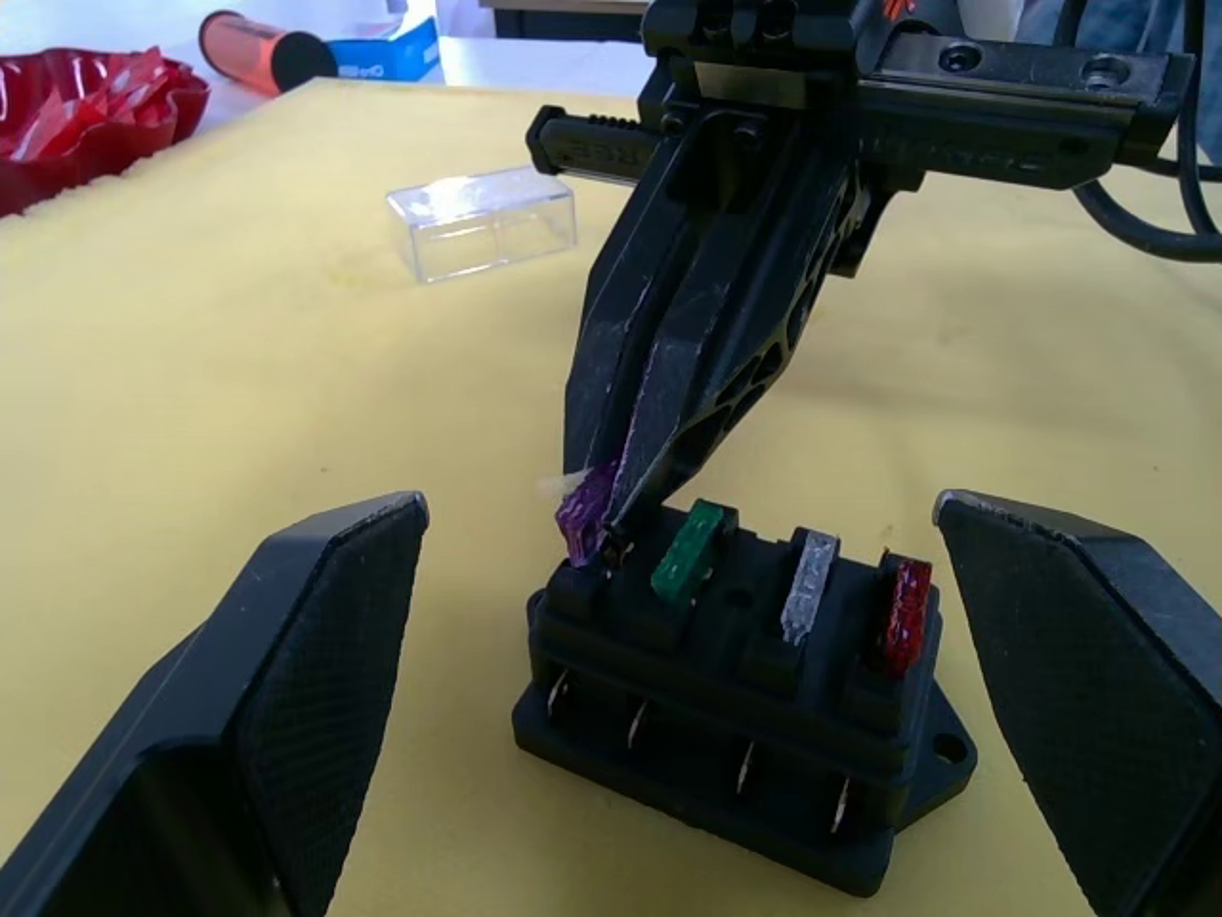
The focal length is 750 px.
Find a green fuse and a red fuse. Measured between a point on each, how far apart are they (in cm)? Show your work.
Green fuse: at (684, 568), depth ≈ 11.7 cm
Red fuse: at (902, 640), depth ≈ 10.8 cm
Offset in the image plane ≈ 3.2 cm
Depth offset = 11.7 - 10.8 = 0.9 cm
Straight-line distance = √(offset in the image plane² + depth offset²) = √(3.2² + 0.9²) = 3.3 cm
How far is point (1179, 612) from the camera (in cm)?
6.5
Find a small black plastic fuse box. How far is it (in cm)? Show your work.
Position in the image: (736, 679)
Opposite edges: (548, 583), (975, 765)
Span in pixels = √((975 - 548)² + (765 - 583)²) = 464 px
True span ≈ 7.6 cm
Depth = focal length × true span / span in pixels = 750 × 7.6 / 464 = 12.3 cm
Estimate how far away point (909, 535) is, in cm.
17.0
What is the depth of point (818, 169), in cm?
12.9
